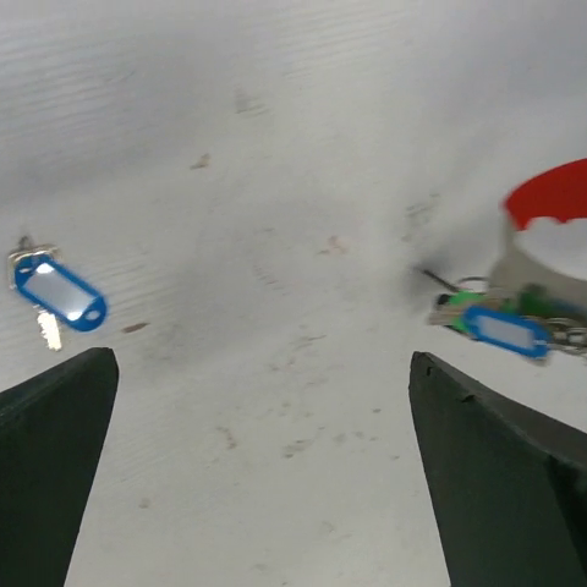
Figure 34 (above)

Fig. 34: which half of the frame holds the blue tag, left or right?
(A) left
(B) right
(A) left
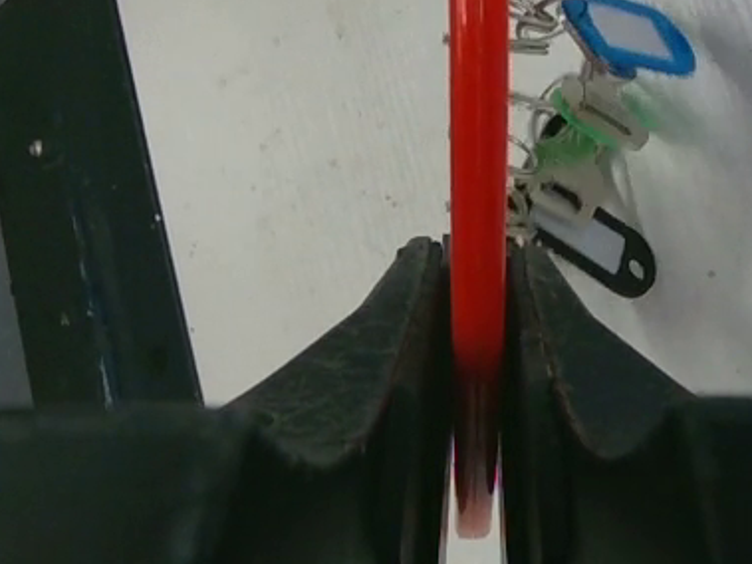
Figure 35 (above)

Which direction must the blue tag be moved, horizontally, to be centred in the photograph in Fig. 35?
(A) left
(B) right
(A) left
